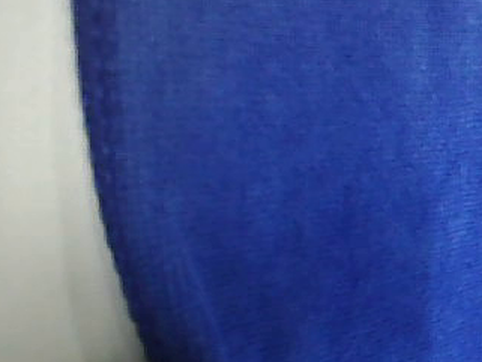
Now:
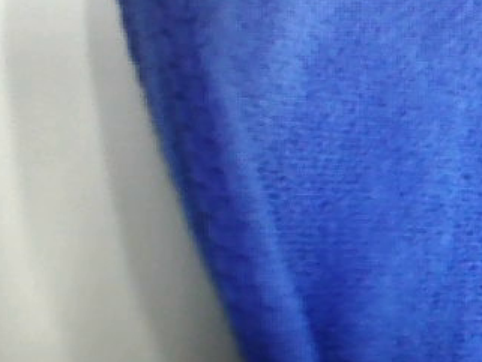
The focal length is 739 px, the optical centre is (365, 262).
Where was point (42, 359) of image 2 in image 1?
out of view
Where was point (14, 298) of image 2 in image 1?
out of view
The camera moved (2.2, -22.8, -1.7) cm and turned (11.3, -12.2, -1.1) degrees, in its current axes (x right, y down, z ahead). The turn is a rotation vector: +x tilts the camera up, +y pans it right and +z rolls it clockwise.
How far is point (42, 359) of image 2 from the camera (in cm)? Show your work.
Match in image 1: out of view, so can't triangulate
Depth by eye ≈ 11.0 cm
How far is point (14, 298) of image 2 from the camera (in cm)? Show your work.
Match in image 1: out of view, so can't triangulate
Depth by eye ≈ 10.8 cm
